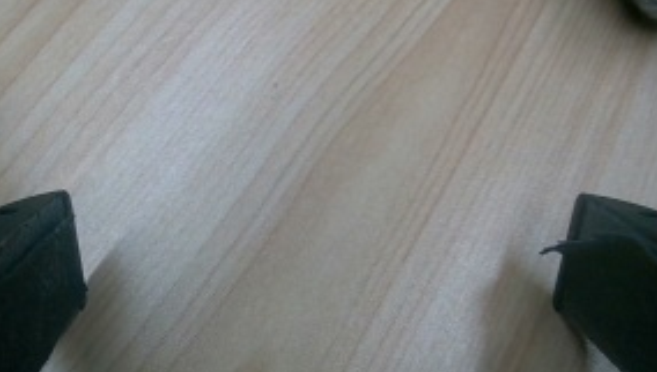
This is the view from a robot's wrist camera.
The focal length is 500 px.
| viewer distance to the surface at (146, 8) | 12.4 centimetres |
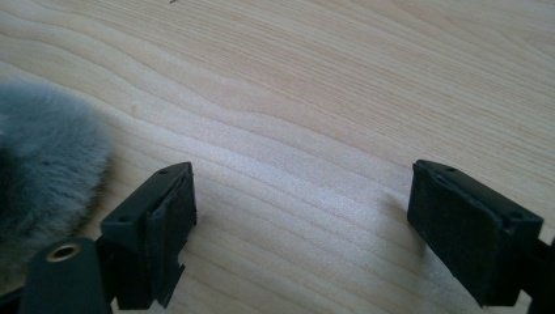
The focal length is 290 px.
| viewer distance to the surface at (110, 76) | 13.9 centimetres |
